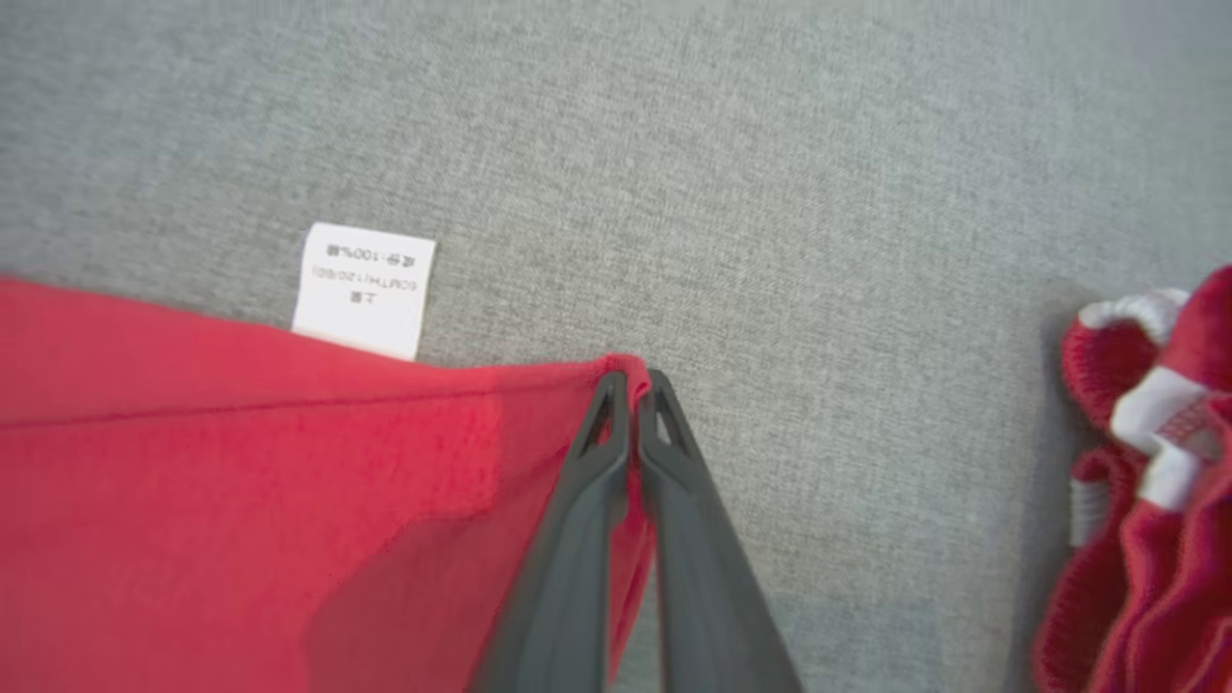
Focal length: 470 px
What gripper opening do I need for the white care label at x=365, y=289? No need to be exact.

Around 26 mm

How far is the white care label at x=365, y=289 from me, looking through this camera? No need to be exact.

Around 102 mm

